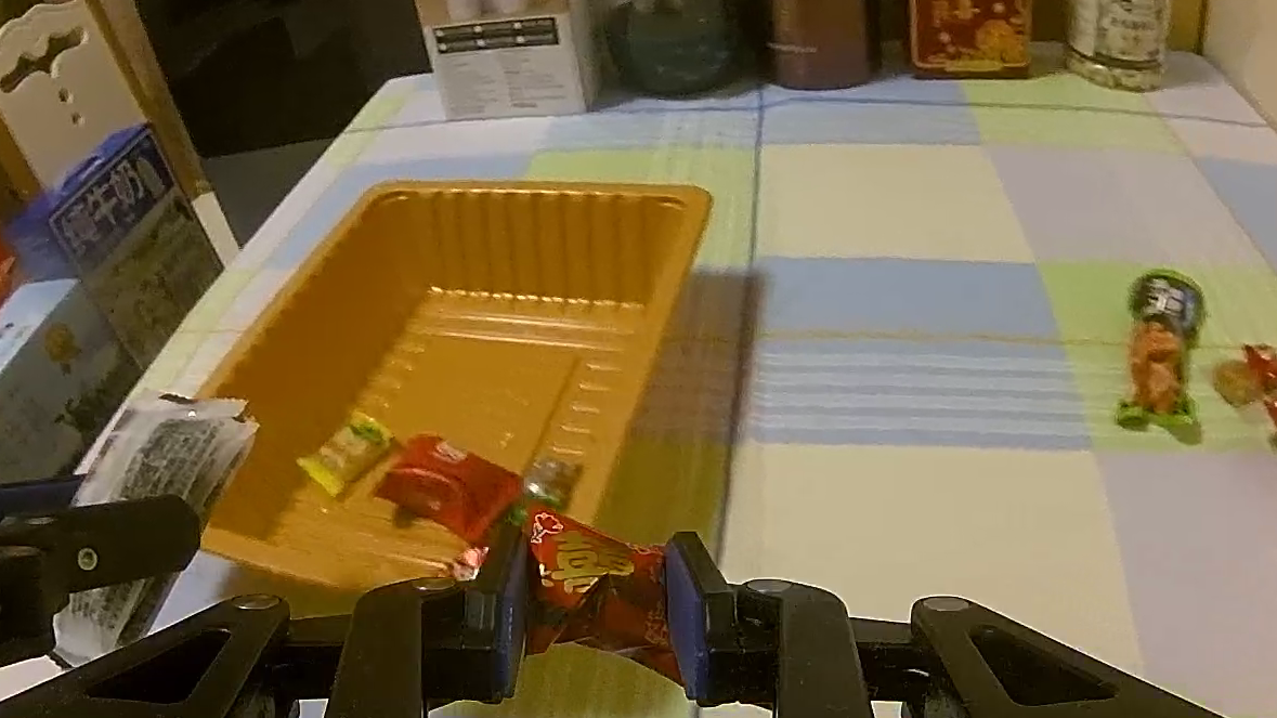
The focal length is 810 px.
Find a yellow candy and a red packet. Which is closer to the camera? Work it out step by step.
Yellow candy: at (351, 449), depth: about 38.7 cm
Red packet: at (448, 487), depth: about 34.4 cm
Compare the depths: 34.4 < 38.7
Closer: red packet
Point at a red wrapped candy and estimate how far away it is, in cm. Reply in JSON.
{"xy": [595, 577], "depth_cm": 12.9}
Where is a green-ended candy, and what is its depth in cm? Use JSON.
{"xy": [1160, 355], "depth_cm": 32.0}
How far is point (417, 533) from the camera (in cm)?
35.7
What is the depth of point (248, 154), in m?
0.993
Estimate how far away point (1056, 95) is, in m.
0.565
